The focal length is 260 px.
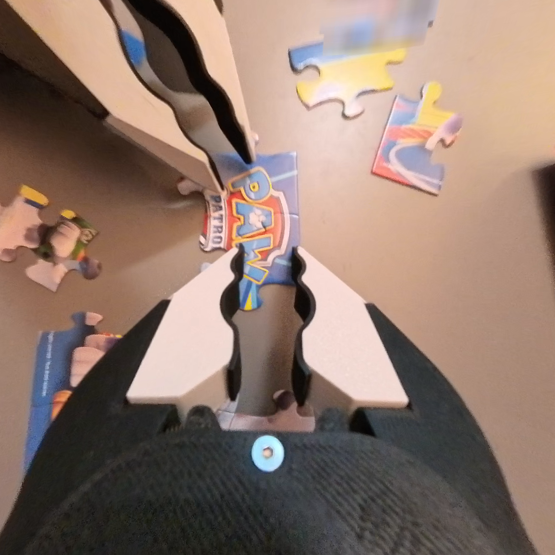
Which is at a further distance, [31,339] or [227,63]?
[31,339]

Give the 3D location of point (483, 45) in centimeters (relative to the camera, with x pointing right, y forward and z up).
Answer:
(13.8, 17.7, 15.6)

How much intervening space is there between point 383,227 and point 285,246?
62 mm

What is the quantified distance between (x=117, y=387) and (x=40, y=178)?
0.170m

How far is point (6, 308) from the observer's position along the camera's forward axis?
0.497ft

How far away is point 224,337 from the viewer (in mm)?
79

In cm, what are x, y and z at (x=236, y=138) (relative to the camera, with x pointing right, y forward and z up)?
(-2.3, 14.1, 7.7)

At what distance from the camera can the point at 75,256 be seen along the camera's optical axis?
15.5 cm

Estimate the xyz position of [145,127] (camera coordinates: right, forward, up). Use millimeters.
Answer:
(-55, 107, 63)

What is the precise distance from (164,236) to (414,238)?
0.154 meters

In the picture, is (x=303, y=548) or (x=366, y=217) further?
(x=366, y=217)

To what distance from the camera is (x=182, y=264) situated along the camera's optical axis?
15.8 cm

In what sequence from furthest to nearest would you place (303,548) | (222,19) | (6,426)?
(6,426) → (222,19) → (303,548)

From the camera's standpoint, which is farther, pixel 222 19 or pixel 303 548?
pixel 222 19

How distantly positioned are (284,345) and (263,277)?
42mm

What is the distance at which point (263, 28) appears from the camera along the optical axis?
0.568 ft

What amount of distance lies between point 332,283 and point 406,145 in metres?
0.125

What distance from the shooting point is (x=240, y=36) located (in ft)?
0.565

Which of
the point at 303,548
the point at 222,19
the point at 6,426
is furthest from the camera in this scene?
the point at 6,426

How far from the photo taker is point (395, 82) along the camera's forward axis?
17.3cm

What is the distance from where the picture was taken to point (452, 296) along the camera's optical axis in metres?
0.162

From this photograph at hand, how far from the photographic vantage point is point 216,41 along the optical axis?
114 millimetres

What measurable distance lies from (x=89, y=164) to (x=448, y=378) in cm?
25.5
